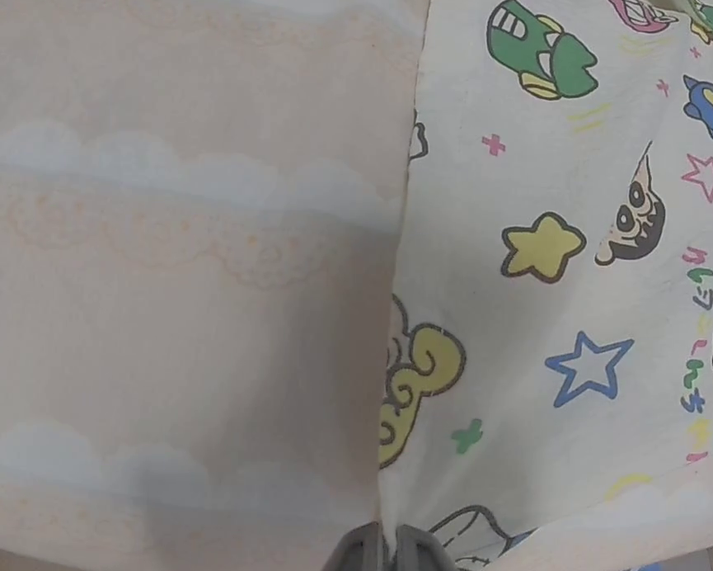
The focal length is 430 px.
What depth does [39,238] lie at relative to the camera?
97mm

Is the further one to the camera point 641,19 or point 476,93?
point 641,19

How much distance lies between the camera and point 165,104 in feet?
0.366

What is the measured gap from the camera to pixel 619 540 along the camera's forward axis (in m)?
0.115

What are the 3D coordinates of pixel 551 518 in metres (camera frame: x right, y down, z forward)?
(0.056, 0.067, 0.106)

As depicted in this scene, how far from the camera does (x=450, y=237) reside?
114mm

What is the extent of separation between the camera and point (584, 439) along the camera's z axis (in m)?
0.109

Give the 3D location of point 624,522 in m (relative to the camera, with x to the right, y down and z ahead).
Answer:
(0.087, 0.077, 0.113)

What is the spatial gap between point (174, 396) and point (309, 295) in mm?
40

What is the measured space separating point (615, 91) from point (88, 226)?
0.591 ft

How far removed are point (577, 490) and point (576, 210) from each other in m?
0.085

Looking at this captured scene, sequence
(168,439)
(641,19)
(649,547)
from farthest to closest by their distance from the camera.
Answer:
(641,19) → (649,547) → (168,439)

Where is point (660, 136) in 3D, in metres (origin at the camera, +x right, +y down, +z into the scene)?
(0.119, -0.061, 0.142)

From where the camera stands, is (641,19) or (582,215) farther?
(641,19)

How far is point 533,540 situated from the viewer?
10.7 centimetres

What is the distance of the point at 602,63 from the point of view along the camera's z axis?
0.469 ft

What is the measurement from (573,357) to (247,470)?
0.093 m

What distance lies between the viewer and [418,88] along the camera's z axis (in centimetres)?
12.5

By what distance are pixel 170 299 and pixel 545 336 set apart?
99 mm

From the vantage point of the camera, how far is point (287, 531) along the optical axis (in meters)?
0.097

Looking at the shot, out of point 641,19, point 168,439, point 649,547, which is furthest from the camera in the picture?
point 641,19

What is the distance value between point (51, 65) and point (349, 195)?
10.2 cm

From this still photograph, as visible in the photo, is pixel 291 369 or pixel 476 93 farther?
pixel 476 93
